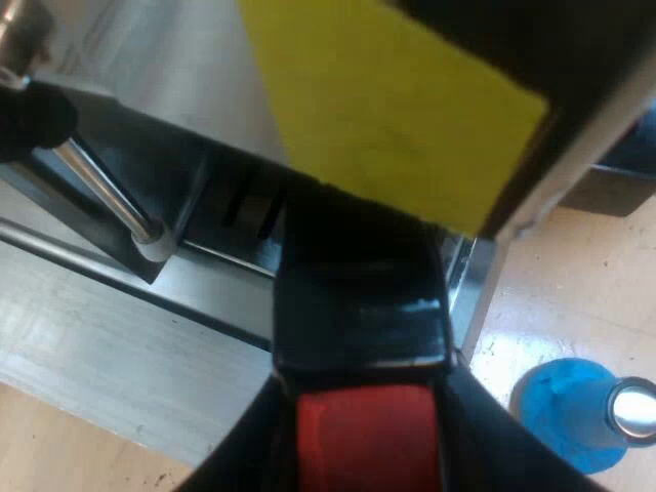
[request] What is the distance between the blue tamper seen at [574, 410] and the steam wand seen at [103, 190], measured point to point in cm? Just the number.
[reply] 19.7
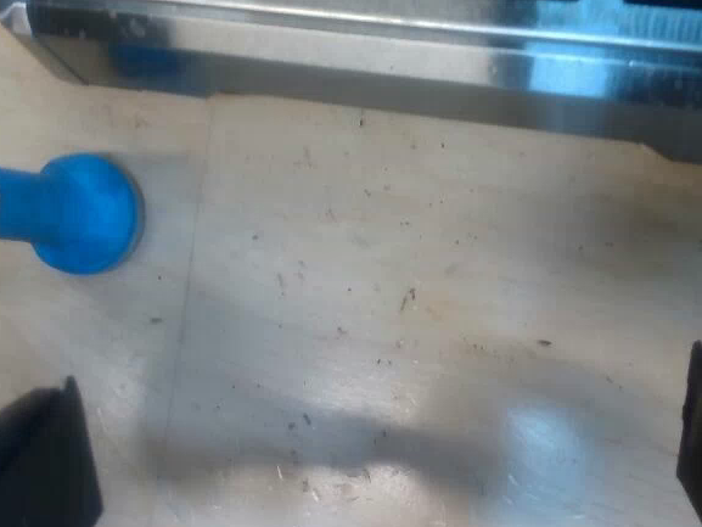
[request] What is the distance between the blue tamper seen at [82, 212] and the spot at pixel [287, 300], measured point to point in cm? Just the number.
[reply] 8.6
